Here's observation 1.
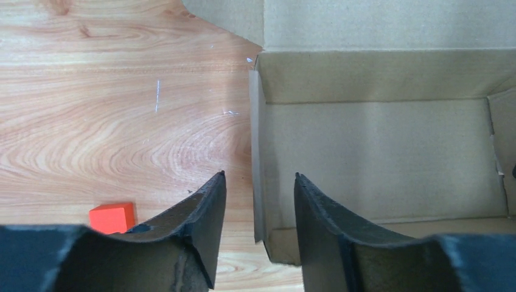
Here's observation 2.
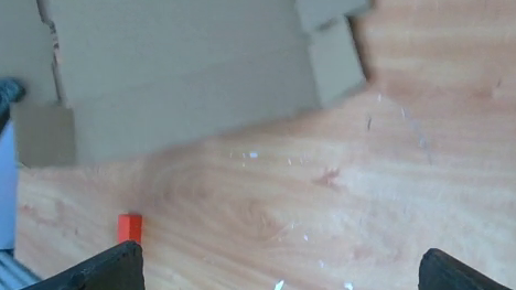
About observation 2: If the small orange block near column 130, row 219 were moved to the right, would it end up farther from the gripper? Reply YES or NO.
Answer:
NO.
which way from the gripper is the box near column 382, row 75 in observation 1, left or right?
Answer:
Right.
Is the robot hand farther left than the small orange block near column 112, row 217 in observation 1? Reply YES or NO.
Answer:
NO.
